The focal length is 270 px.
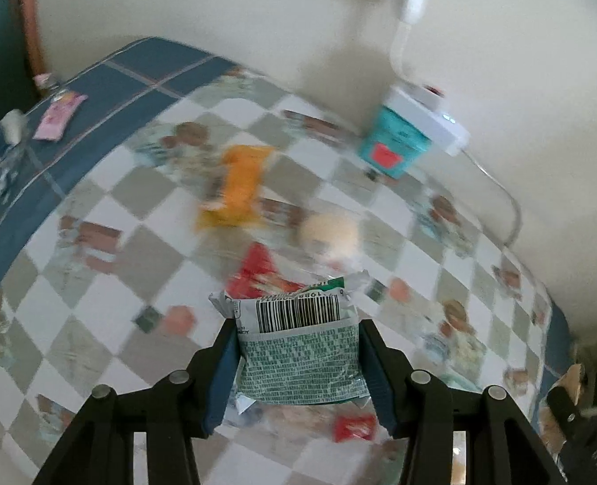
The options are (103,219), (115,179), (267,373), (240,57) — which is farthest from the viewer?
(240,57)

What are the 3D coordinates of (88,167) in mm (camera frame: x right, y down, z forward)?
(-268, -100, 264)

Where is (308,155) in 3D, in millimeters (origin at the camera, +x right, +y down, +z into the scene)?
(14, -120, 364)

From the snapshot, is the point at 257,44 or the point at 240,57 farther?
the point at 240,57

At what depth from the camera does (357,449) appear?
21.9cm

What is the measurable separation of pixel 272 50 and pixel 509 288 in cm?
59.1

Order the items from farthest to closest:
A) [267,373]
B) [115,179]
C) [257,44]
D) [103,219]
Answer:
[257,44] > [115,179] > [103,219] > [267,373]

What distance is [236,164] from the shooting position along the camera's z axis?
26.8cm

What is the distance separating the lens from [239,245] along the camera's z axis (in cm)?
28.1

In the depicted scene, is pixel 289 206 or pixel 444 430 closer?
pixel 444 430

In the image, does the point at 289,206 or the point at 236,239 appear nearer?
the point at 236,239

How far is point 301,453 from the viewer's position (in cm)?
20.5

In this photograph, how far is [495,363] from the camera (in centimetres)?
30.7

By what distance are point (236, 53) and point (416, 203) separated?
41.6 cm

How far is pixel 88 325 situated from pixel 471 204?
583 millimetres

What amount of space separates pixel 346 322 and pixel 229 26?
51.9 centimetres

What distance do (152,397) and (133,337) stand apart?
0.196 metres

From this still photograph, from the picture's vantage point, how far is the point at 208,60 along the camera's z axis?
412 mm

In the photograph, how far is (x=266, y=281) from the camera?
236 mm

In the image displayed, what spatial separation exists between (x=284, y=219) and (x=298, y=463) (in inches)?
10.42

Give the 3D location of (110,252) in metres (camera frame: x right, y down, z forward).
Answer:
(-0.196, 0.008, 0.236)

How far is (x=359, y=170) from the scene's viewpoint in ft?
1.246

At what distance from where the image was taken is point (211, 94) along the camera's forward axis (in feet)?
1.209
